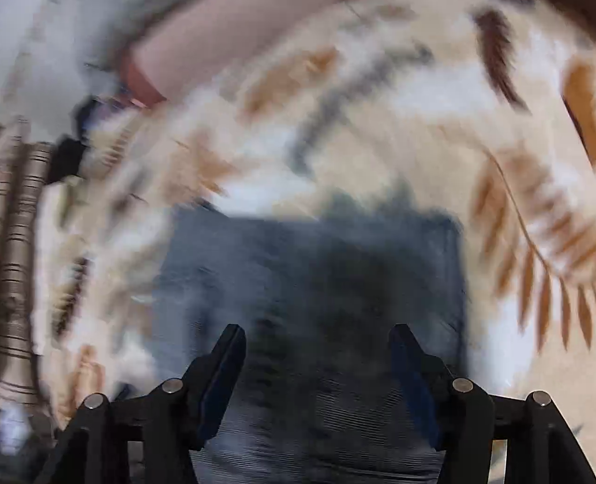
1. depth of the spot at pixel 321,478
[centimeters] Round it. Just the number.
12
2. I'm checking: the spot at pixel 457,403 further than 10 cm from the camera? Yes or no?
no
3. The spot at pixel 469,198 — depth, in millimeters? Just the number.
155
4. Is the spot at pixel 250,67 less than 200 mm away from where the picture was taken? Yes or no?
no
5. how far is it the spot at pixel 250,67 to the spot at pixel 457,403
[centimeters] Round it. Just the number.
52
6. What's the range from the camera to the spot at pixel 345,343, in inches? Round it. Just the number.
6
